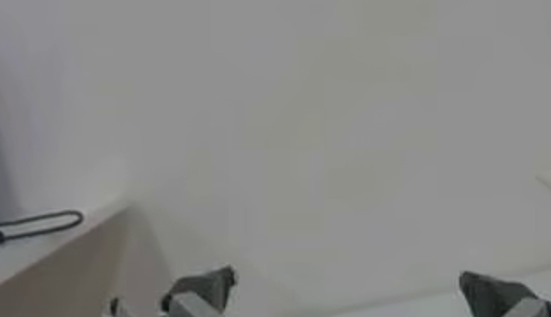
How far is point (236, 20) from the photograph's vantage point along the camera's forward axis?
0.71 meters

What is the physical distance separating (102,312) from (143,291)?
64mm

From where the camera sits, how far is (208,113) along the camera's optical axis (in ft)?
2.39

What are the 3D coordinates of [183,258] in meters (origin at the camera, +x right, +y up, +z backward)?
(-0.115, -0.126, -0.759)

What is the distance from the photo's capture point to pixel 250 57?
710 millimetres

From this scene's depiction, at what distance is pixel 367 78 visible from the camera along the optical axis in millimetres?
688

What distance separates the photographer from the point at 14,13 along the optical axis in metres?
0.76

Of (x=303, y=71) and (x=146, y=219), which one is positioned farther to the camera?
(x=146, y=219)

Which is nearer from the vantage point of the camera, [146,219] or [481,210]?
[481,210]

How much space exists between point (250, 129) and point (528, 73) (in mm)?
340

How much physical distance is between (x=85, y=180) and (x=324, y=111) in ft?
1.06

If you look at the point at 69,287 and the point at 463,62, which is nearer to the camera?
the point at 463,62

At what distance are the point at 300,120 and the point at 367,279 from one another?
0.21 meters

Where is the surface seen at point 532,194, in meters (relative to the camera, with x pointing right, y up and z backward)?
(0.308, -0.043, -0.671)

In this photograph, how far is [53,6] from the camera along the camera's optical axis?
0.75 metres

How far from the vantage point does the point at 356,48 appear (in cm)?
68.6

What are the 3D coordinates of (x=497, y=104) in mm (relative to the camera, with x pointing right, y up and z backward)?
(263, 64, -665)

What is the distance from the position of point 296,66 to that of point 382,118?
122 millimetres

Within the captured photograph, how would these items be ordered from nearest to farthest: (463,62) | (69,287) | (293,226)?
(463,62) < (293,226) < (69,287)

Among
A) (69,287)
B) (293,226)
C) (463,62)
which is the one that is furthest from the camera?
(69,287)

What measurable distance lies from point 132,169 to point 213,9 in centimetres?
22.7

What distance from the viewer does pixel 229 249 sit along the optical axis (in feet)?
2.45

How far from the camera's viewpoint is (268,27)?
0.70 m
